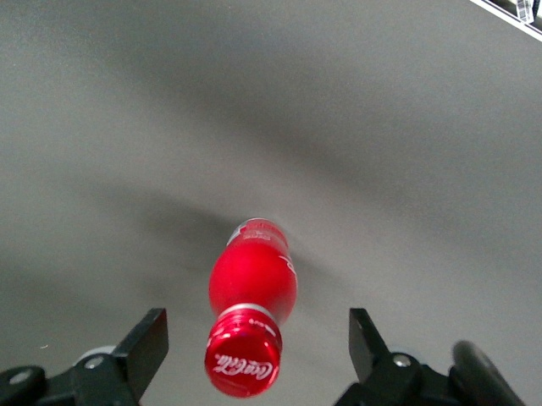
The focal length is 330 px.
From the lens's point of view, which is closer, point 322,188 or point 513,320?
point 322,188

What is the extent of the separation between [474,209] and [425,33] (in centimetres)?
16.3

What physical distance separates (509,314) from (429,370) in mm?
281

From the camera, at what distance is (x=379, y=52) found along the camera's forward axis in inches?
10.99

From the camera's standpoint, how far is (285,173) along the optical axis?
286 millimetres

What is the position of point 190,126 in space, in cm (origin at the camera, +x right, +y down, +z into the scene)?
(-7.2, -6.6, 27.8)

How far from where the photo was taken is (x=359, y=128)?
285 millimetres

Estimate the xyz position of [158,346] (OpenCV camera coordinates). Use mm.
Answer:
(-48, 59, 133)

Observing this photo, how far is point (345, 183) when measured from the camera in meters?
0.289

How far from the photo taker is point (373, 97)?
11.14 inches

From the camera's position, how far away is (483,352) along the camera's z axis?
309mm

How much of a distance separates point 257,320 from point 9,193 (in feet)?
0.902

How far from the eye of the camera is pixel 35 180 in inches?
10.88

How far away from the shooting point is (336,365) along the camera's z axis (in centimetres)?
30.5

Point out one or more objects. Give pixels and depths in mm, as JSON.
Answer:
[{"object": "coke bottle", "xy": [251, 295], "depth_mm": 149}]

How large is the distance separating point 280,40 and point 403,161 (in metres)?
0.150

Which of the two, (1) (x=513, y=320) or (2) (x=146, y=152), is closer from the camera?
(2) (x=146, y=152)
